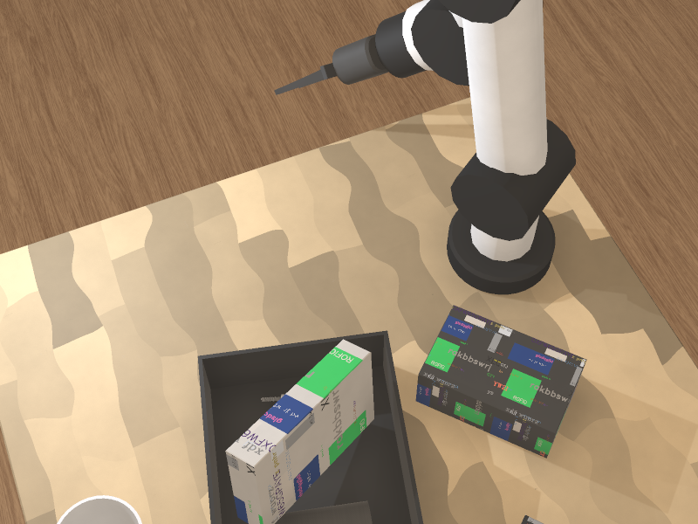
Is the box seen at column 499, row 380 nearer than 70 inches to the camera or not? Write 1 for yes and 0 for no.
1
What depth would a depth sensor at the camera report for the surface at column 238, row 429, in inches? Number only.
45.4
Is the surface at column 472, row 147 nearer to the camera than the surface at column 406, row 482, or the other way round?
surface at column 406, row 482
